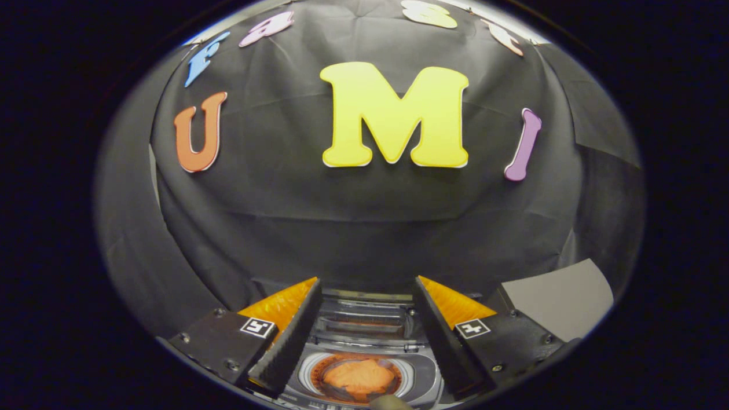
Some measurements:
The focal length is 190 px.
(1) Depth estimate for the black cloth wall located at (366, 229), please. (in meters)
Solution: Maybe 0.512 m.
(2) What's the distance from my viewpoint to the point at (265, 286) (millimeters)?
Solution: 657 mm.
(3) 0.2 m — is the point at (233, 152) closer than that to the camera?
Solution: No
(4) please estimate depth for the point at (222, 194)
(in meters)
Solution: Close to 0.467 m.
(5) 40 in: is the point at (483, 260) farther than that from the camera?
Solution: No
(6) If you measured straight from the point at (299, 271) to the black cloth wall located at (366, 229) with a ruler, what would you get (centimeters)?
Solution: About 32.3 cm, straight-line.
